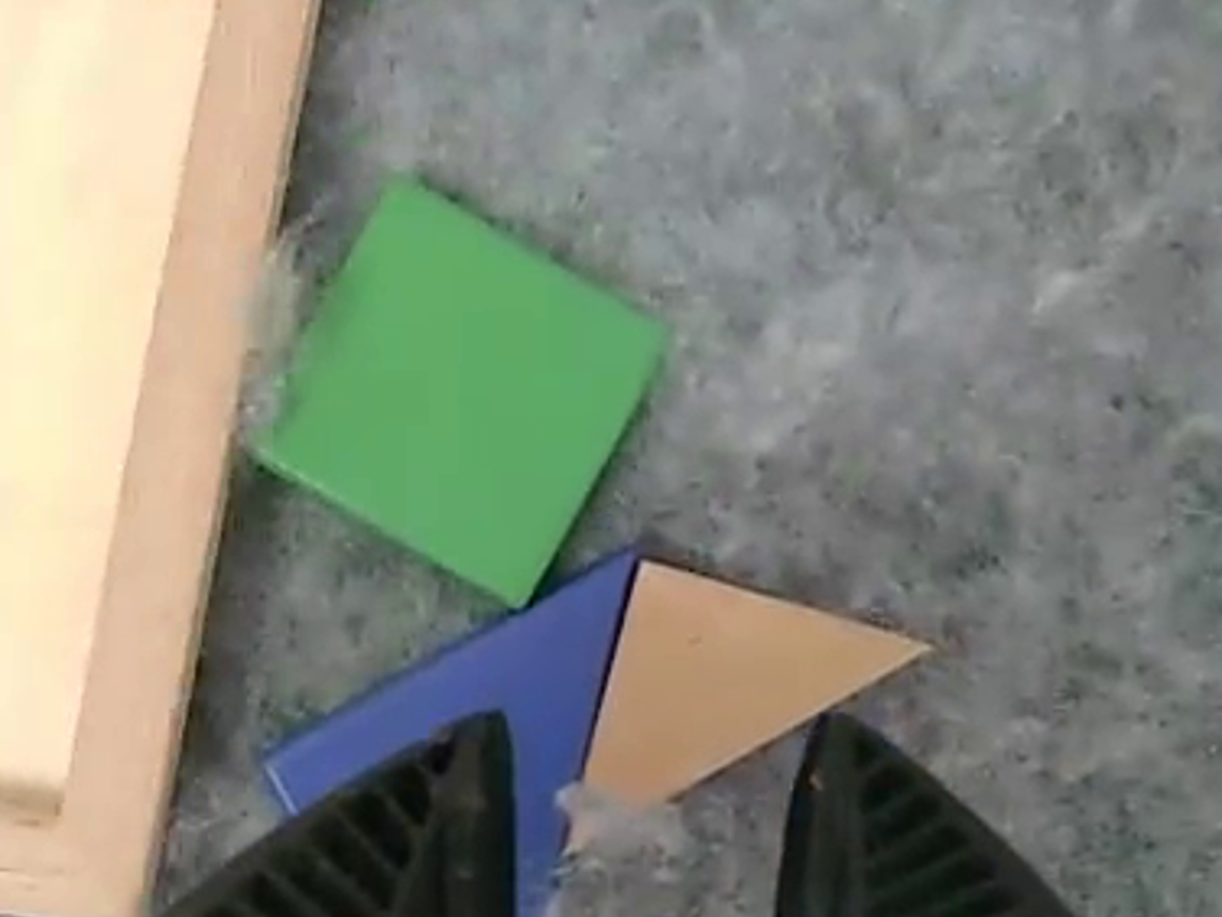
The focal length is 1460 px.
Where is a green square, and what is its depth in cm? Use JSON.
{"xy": [466, 382], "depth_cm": 16.3}
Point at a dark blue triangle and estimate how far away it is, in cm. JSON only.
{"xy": [537, 661], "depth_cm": 16.2}
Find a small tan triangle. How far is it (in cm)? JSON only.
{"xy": [726, 668], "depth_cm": 16.6}
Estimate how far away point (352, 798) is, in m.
0.117
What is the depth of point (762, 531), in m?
0.173
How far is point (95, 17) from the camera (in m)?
0.165
